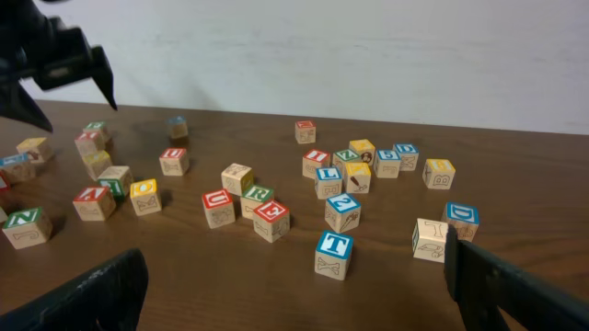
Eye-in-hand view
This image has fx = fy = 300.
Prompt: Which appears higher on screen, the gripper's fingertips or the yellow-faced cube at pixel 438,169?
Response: The yellow-faced cube at pixel 438,169 is higher in the shot.

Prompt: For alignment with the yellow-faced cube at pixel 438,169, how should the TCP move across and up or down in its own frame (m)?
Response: Move the gripper 0.193m to the right and 0.099m down.

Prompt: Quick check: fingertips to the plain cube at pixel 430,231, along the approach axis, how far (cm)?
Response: The plain cube at pixel 430,231 is 17.2cm ahead.

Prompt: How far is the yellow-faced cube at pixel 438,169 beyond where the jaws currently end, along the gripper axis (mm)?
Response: Approximately 287mm.

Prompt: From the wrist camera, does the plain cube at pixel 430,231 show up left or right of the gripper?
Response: My answer: right.

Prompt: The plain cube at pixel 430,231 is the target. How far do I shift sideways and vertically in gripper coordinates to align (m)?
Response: Aligning the claw with the plain cube at pixel 430,231 in the gripper frame takes 0.138m to the right and 0.114m down.

